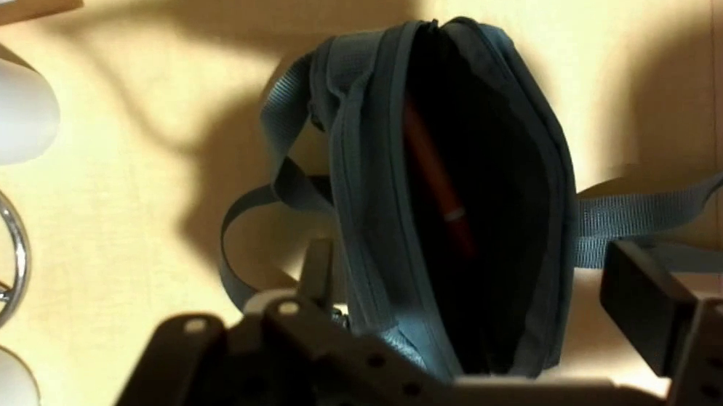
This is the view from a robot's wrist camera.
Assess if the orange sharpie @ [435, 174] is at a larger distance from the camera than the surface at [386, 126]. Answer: Yes
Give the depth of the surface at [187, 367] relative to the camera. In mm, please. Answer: 97mm, roughly.
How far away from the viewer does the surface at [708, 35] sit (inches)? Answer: Roughly 13.4in from the viewpoint.
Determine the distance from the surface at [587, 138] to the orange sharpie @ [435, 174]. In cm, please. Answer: Roughly 12.4cm.
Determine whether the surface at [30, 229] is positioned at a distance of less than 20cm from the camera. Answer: No
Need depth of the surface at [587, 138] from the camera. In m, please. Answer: About 0.352m.
